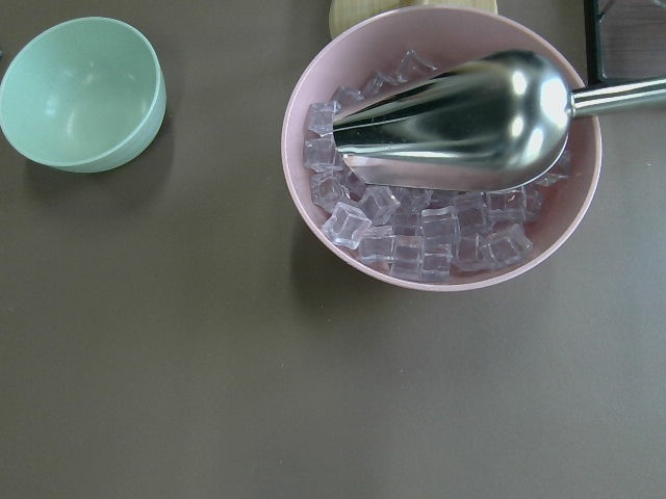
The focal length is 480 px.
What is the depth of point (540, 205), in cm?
33.0
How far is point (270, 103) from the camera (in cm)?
42.6
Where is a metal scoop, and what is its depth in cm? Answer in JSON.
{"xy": [484, 127], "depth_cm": 28.9}
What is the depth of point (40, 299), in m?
0.40
